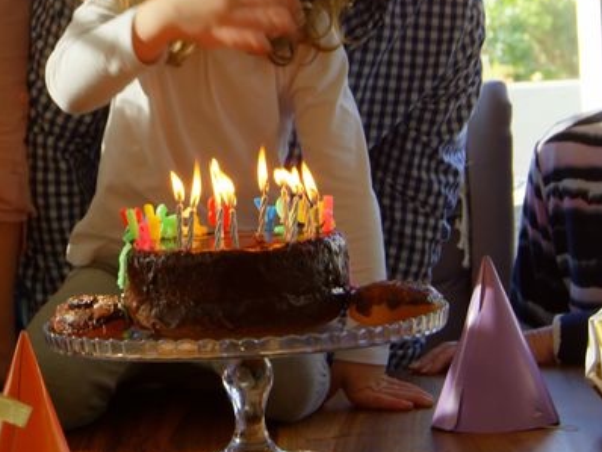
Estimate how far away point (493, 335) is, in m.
1.558
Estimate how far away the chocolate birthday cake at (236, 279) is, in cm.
146.2
